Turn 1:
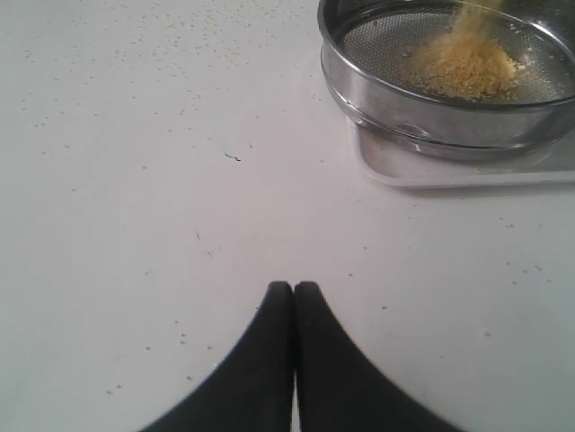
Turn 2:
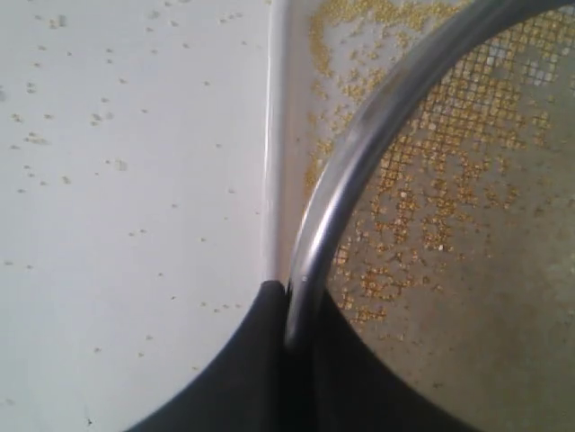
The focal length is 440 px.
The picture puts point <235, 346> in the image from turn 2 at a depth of 0.08m.
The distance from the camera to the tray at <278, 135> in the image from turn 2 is 0.19m.
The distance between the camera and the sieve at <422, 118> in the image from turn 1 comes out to 0.27m.
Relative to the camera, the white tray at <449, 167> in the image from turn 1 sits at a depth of 0.30m.
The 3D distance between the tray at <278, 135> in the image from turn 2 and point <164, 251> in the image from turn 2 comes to 0.07m.
